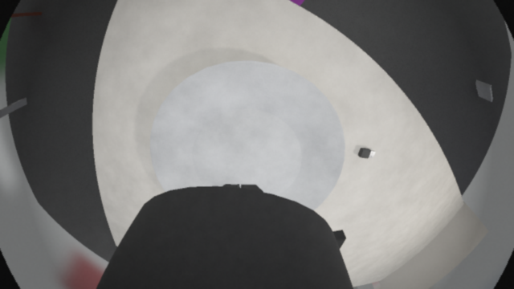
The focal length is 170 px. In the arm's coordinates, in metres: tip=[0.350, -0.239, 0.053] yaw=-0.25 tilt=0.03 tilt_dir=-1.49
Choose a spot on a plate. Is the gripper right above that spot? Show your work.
Plate: pixel (249, 132)
Spot straight below the gripper: (246, 124)
Error right in the image ≈ 0.003 m
Error up in the image ≈ -0.011 m
Image right, in the arm's axes = (cos(yaw), sin(yaw)) = (cos(-0.25), sin(-0.25)) = (0.969, -0.247)
Image up, in the arm's axes = (-sin(yaw), cos(yaw)) = (0.247, 0.969)
Move = error right × image right + error up × image up = 0.003 × (0.969, -0.247) + (-0.011) × (0.247, 0.969) = (0.000, -0.011) m
Goal = tip + move = (0.350, -0.239) + (0.000, -0.011) = (0.350, -0.250) m
Distance to move = √(0.000² + (-0.011)²) = 0.011 m
Lined up (within 0.02 m)? 0.011 < 0.02, so yes
